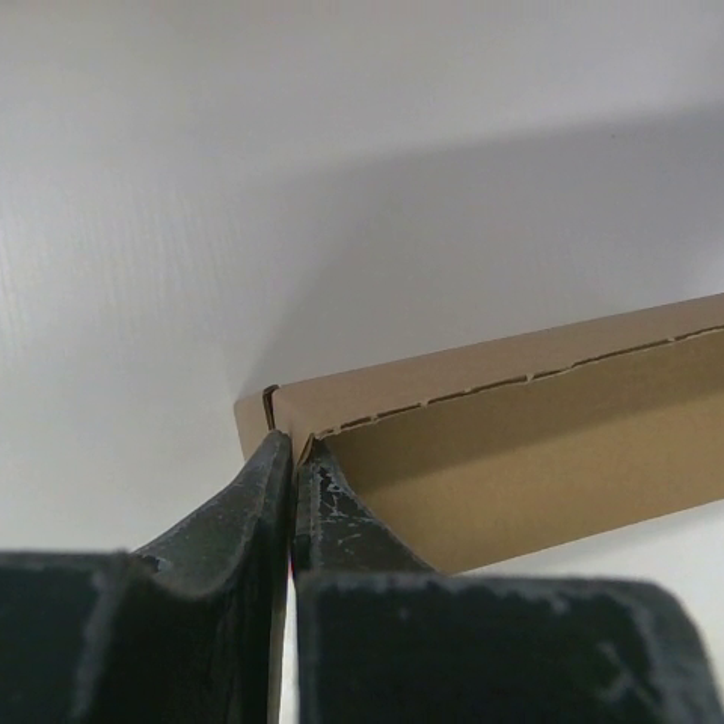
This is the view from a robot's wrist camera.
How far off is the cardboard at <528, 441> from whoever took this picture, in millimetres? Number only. 183
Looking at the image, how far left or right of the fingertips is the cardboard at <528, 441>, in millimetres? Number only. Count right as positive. 62
